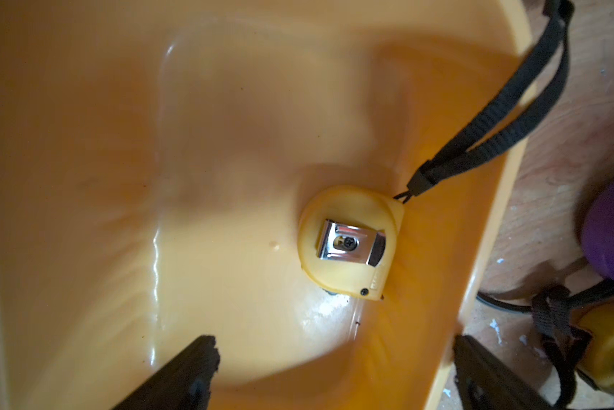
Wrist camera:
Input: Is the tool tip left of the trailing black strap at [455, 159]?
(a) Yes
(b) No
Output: a
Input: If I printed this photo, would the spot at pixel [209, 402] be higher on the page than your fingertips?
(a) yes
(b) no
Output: b
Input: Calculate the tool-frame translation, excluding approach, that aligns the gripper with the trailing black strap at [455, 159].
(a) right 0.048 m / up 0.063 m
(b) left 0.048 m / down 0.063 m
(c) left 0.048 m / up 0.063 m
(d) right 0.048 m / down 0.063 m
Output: a
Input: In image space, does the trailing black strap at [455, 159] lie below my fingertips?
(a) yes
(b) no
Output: b
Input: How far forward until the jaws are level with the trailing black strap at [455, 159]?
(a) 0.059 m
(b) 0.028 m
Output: b
